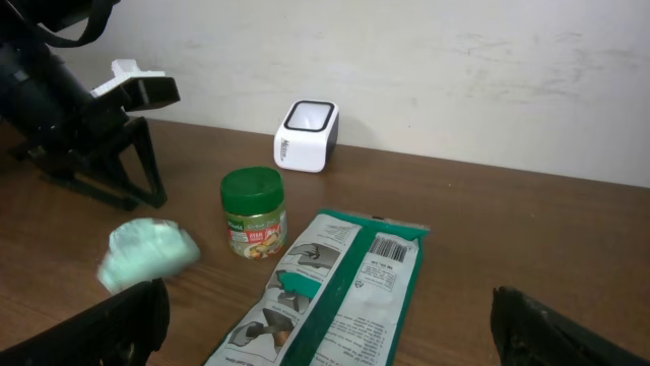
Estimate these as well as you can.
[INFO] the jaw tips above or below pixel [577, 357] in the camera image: above
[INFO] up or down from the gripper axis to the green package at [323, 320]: down
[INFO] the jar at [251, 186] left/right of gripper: left
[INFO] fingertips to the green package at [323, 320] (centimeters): 19.8
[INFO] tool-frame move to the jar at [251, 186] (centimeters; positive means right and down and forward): (-7.4, 7.4, 23.4)
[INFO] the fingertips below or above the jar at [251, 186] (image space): below
